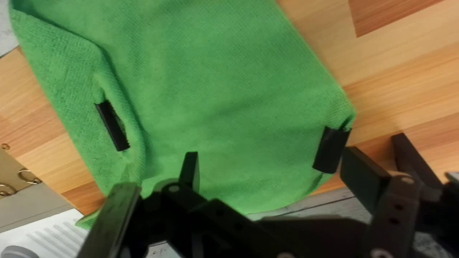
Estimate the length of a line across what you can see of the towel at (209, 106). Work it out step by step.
Real span: about 24.2 cm
Opposite edges: (53, 106), (352, 106)
Span in the image = 352 - 53 = 299 px
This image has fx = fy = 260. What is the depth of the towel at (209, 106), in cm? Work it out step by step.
Depth = focal length * real span / span in the image = 260 * 24.2 / 299 = 21.0 cm
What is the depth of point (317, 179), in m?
0.247
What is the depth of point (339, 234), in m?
0.087
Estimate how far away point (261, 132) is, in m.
0.227
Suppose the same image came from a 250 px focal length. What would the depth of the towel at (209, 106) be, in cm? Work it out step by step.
Depth = focal length * real span / span in the image = 250 * 24.2 / 299 = 20.2 cm
